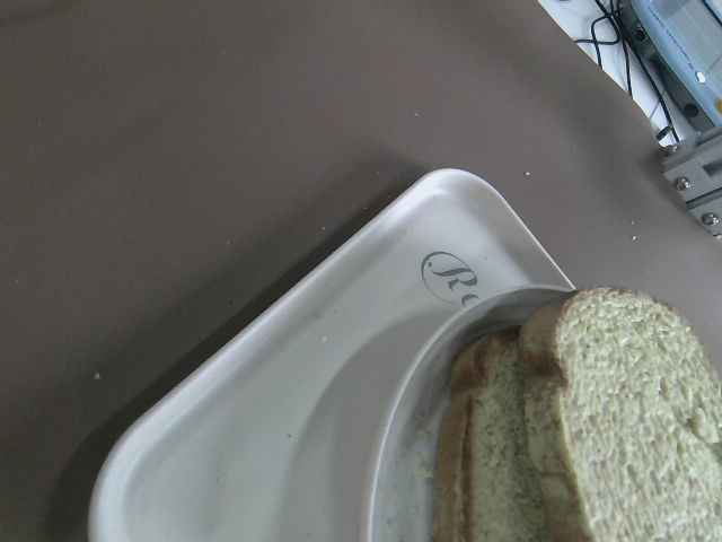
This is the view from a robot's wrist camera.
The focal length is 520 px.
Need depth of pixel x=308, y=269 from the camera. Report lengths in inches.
9.0 in.

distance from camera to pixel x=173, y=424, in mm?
181 mm.

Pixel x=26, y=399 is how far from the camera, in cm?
16.6 cm.

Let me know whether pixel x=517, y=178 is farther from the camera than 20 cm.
Yes.

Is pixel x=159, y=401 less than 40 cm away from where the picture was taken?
Yes.

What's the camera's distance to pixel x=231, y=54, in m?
0.242 m.

